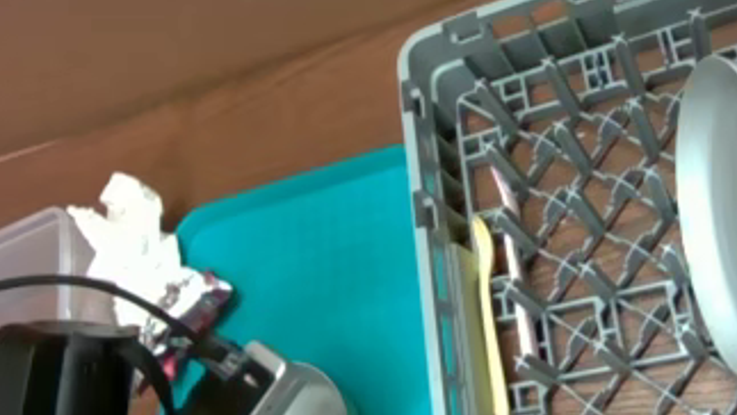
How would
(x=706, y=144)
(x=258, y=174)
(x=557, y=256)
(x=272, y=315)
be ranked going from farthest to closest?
(x=258, y=174) → (x=272, y=315) → (x=557, y=256) → (x=706, y=144)

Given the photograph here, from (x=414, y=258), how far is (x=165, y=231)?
0.30 meters

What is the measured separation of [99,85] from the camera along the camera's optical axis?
2.792ft

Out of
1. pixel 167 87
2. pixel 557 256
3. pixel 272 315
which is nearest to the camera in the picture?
pixel 557 256

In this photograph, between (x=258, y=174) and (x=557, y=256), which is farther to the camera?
(x=258, y=174)

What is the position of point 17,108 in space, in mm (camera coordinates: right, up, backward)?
(-398, 112, -896)

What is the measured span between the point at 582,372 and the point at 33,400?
34.7 cm

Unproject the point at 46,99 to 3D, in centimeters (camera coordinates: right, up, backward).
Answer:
(-35.8, 12.1, -87.8)

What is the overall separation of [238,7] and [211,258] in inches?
9.57

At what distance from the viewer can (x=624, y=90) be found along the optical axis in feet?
1.90

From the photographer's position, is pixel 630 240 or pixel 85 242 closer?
pixel 630 240

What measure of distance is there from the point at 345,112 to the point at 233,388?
35.3 centimetres

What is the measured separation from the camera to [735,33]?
550 mm

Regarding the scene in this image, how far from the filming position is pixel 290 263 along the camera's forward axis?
0.70m

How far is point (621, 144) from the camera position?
566mm

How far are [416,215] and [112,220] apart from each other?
34.3 centimetres

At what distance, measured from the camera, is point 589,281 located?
20.19 inches

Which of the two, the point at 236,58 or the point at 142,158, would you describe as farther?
the point at 142,158

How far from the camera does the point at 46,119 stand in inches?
36.23

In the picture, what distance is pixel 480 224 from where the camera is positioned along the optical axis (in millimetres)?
573

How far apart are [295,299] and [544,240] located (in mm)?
238

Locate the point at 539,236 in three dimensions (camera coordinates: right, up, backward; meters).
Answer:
(0.134, -0.022, -0.569)

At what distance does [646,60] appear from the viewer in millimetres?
578
